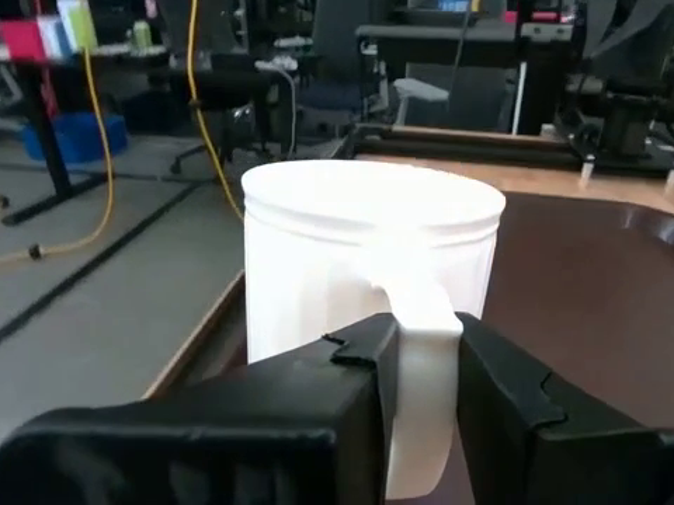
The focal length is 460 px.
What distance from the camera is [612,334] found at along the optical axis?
29.7 cm

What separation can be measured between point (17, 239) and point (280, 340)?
102.70 inches

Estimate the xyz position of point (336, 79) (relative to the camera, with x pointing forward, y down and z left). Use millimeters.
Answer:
(2622, -996, 1)

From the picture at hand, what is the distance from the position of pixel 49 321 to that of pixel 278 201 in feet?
6.242

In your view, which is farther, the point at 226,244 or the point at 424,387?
the point at 226,244

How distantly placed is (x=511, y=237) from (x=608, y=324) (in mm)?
136

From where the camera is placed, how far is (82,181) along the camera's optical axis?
286.3 cm

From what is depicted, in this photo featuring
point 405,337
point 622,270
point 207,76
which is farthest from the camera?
point 207,76

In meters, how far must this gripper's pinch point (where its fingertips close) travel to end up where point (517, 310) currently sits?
0.241

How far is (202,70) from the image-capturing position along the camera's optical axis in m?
1.803

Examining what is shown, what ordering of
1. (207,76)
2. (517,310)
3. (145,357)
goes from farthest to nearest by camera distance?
(207,76)
(145,357)
(517,310)

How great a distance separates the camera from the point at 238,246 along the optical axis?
2.222m

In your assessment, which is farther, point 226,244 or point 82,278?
point 226,244

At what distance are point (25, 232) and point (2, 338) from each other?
90.3 cm

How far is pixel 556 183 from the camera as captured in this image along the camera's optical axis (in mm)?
567

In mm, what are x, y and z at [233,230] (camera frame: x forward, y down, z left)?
(2375, -111, 527)

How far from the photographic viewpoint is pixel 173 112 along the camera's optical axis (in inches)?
140.13

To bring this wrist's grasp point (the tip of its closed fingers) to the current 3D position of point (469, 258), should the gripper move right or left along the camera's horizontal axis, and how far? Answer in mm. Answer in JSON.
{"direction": "right", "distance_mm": 21}

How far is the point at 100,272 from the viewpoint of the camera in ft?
6.567

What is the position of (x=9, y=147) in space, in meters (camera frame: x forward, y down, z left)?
(3.502, -0.777, 2.433)

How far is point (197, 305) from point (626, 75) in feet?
5.508

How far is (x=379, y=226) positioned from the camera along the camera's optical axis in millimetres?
110

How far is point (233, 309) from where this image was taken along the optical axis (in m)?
0.294

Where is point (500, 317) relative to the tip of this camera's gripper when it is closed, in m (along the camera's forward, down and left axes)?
(0.204, 0.026, -0.099)

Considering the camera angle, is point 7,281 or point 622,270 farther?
point 7,281

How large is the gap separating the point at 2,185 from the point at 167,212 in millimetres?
1165

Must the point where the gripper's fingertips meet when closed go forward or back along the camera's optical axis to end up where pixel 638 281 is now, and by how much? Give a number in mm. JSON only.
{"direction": "forward", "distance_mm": 250}
